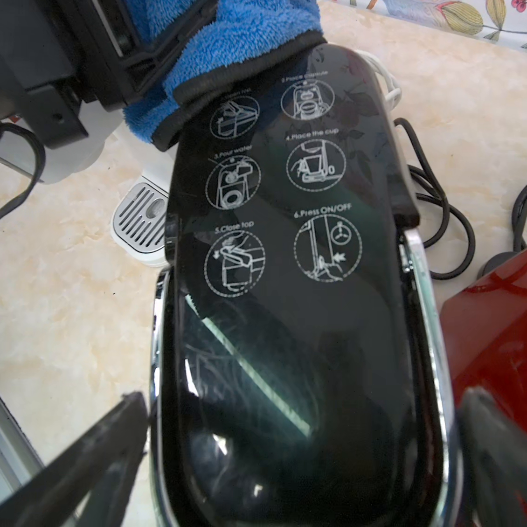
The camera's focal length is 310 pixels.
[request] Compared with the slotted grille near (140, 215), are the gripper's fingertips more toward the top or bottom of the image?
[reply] The gripper's fingertips are nearer the bottom of the image than the slotted grille near (140, 215).
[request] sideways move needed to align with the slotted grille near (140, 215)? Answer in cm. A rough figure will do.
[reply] Just about 21 centimeters left.
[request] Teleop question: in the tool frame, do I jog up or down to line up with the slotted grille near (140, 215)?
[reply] You'd move down.
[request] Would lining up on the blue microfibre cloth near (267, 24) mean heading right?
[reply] Nope.
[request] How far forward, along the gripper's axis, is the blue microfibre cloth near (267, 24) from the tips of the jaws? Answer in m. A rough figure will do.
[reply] 0.09 meters in the pointing direction.
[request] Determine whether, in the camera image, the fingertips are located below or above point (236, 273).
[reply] In the camera image, the fingertips are below point (236, 273).
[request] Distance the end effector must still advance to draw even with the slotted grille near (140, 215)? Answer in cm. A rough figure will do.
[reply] Looks like 31 centimeters.
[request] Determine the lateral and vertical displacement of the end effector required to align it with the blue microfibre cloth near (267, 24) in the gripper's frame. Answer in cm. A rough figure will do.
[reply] Go 2 centimeters left and 10 centimeters up.
